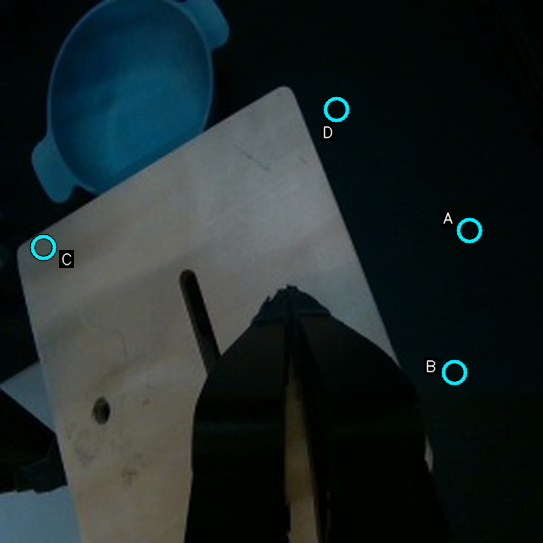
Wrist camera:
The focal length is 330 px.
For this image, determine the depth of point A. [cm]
Roughly 29.0 centimetres.
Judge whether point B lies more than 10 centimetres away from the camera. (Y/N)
Y.
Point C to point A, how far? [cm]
Roughly 31.9 centimetres.
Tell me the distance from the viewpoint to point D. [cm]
Roughly 31.2 centimetres.
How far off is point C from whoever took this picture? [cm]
Roughly 17.7 centimetres.
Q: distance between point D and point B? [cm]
Roughly 20.4 centimetres.
